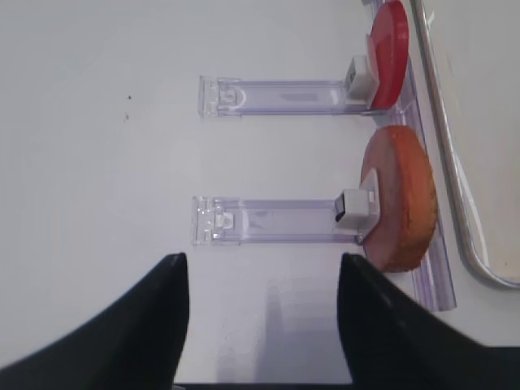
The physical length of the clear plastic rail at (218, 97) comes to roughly 131 mm.
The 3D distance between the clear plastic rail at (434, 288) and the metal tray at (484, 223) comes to 71 mm.
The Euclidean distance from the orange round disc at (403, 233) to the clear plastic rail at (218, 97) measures 204 mm.
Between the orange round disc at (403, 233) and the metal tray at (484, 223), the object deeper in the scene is the metal tray.
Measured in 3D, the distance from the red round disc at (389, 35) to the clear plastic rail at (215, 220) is 187 mm.
